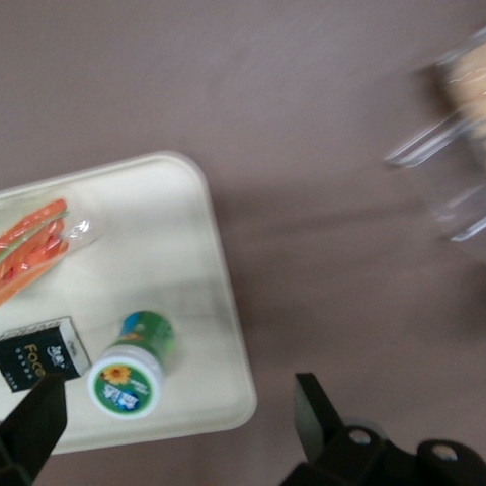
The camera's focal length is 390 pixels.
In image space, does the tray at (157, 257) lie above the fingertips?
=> Yes.
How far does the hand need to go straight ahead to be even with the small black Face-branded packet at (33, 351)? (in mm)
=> About 184mm along the axis.
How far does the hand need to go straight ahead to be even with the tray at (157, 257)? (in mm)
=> About 193mm along the axis.
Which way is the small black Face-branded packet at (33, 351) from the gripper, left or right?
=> Left, judging by the image.
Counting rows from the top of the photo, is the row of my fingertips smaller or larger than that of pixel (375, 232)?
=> The row number is larger for the fingertips.
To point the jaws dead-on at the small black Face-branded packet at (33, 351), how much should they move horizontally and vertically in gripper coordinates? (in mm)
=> It's 147mm left and 68mm down in the gripper's frame.
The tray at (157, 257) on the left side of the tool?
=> yes
